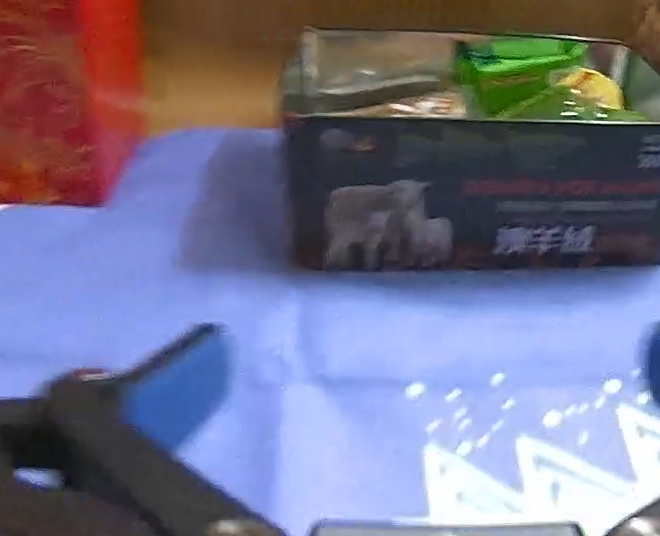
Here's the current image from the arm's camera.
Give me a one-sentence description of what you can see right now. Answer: An open dark box with sheep pictured on its side and colorful items inside sits on a bluish-purple cloth, with a red object to the left and parts of a gripper in the foreground.
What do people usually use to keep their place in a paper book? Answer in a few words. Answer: A bookmark
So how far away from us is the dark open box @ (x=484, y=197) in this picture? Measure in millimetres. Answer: 312 mm
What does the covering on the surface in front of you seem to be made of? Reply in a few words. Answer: Some kind of fabric
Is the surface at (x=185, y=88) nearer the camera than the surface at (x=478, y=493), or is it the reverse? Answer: the surface at (x=478, y=493)
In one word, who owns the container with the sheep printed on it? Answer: Unknown
